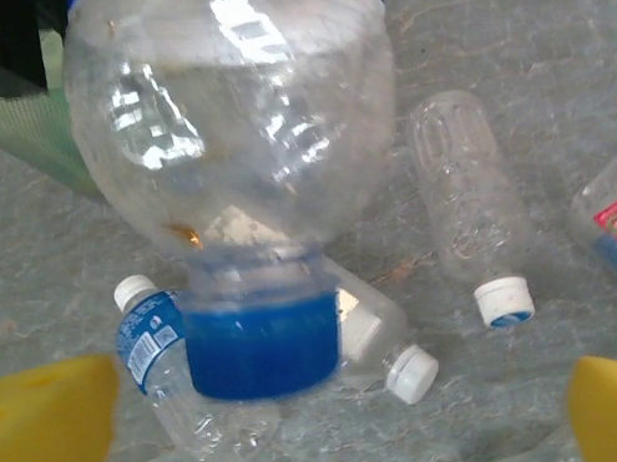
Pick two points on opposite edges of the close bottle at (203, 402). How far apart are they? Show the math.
Actual size ≈ 15.4 cm
Edge pixels: (115, 303), (252, 457)
Size in pixels = √((252 − 115)² + (457 − 303)²) = 206 px
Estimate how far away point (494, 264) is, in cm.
28.9
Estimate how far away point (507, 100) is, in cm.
40.1
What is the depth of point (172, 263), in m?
0.43
